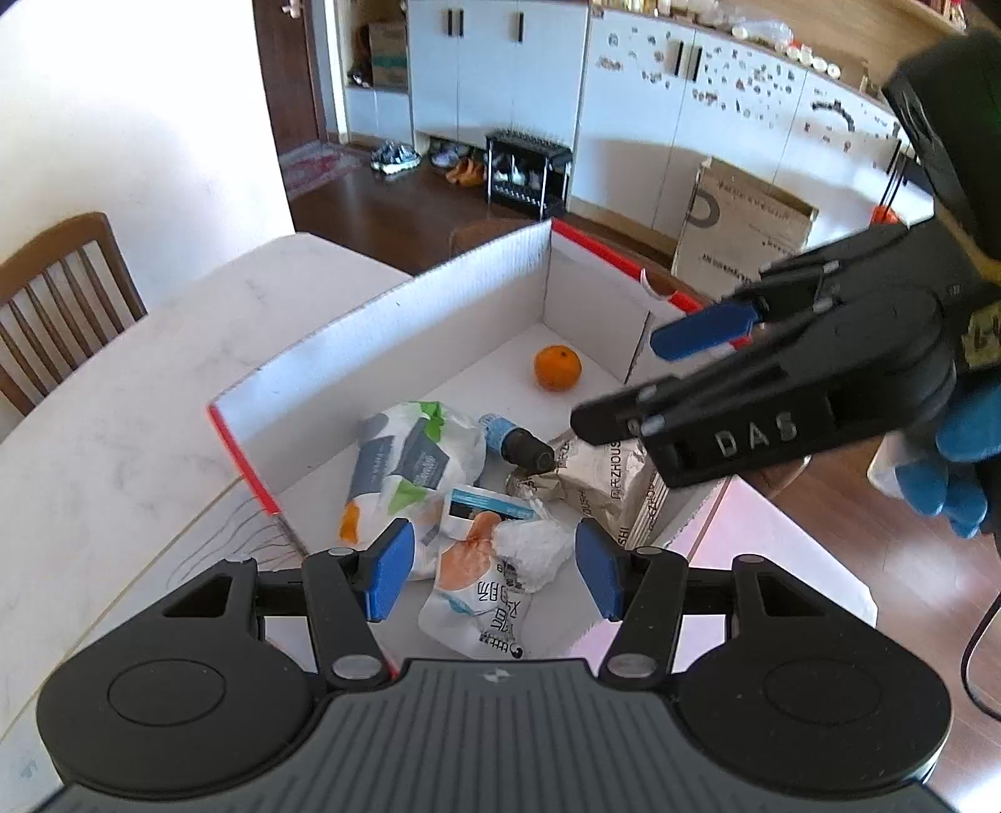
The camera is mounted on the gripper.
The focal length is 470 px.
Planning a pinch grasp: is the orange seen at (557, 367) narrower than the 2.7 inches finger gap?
Yes.
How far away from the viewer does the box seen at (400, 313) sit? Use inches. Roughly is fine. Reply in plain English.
The depth of the box seen at (400, 313) is 11 inches.
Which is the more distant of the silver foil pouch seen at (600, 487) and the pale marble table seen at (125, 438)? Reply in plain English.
Between the silver foil pouch seen at (600, 487) and the pale marble table seen at (125, 438), the object deeper in the scene is the pale marble table.
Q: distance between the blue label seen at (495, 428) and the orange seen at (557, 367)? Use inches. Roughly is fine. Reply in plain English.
The segment joining the blue label seen at (495, 428) and the orange seen at (557, 367) has a length of 3 inches.
